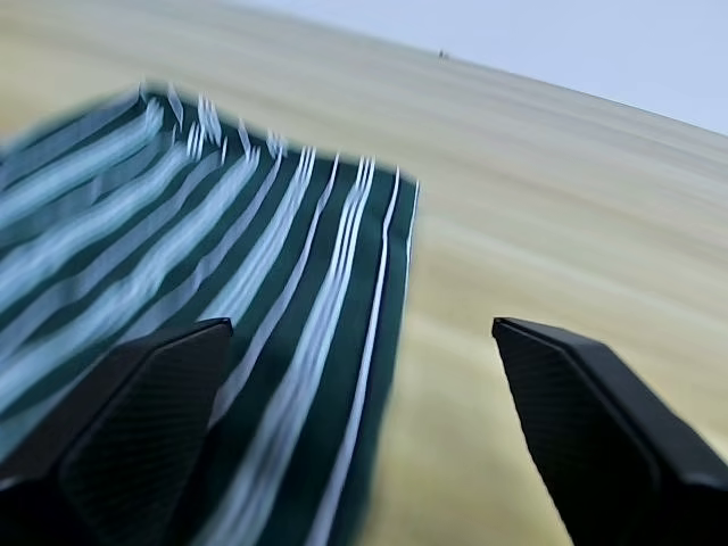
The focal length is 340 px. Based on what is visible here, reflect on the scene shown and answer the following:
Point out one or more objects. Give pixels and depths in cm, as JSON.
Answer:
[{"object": "striped shirt", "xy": [205, 263], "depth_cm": 15.8}]

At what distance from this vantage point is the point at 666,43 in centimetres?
40.2

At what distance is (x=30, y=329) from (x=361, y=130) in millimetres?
242

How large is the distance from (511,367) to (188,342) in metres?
0.08

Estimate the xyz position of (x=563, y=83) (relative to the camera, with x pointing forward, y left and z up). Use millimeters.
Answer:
(461, -269, 280)

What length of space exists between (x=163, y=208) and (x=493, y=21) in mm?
488

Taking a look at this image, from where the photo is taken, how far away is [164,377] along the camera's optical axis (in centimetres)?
6.8

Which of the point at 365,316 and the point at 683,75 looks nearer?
the point at 365,316

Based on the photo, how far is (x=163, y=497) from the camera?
68mm

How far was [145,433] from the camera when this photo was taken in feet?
0.20

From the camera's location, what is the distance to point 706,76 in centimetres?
40.2

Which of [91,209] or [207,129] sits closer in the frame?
[91,209]

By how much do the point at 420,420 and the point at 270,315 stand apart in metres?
0.07

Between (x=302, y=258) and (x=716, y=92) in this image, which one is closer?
(x=302, y=258)

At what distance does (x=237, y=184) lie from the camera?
199 millimetres

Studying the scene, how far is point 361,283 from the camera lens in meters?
0.16

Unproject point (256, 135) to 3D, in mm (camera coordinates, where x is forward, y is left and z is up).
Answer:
(236, 72, 107)

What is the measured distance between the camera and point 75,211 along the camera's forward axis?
0.16 meters
